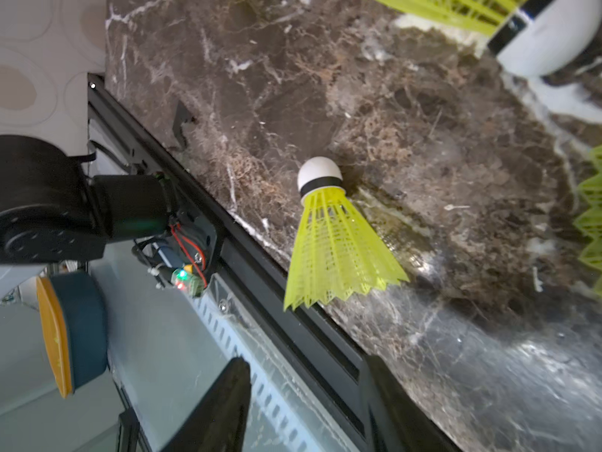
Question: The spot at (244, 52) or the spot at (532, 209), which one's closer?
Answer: spot at (532, 209)

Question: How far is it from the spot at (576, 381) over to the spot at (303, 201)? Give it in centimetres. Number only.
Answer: 14.1

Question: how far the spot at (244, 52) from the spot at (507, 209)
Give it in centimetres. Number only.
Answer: 19.8

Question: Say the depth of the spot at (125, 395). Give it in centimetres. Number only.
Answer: 53.6

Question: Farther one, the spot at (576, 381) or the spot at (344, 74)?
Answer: spot at (344, 74)

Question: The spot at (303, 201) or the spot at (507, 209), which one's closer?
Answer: spot at (507, 209)

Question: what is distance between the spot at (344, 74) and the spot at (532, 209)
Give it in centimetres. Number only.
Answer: 11.3

